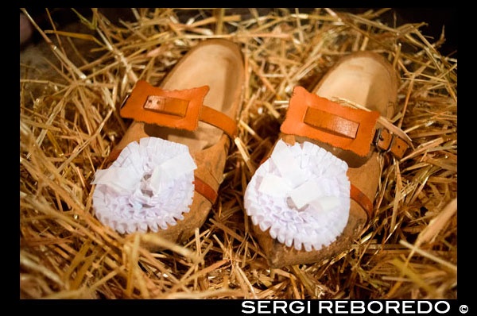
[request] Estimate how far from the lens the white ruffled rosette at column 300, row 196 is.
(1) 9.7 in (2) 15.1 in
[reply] (2) 15.1 in
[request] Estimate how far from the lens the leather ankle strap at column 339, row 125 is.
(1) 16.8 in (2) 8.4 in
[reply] (1) 16.8 in
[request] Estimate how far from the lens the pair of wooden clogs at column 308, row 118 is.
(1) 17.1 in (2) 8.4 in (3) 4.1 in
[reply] (1) 17.1 in
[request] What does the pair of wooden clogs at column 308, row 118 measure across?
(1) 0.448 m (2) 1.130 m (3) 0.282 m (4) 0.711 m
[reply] (3) 0.282 m
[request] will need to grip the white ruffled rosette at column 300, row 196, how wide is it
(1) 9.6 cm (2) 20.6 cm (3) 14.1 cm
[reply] (1) 9.6 cm
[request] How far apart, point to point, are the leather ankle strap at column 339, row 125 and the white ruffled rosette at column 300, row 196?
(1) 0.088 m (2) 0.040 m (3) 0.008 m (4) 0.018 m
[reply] (1) 0.088 m
